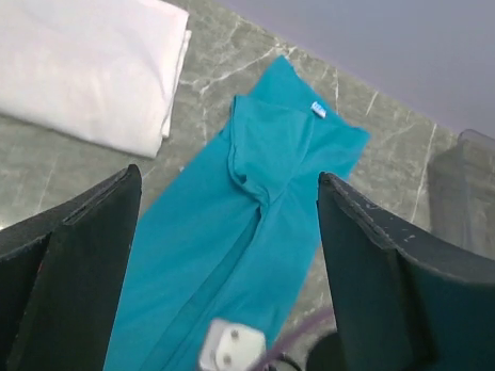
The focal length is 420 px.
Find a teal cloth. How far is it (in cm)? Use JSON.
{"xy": [226, 244], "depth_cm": 50.4}
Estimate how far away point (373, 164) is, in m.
0.680
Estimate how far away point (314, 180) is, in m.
0.583
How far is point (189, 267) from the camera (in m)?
0.477
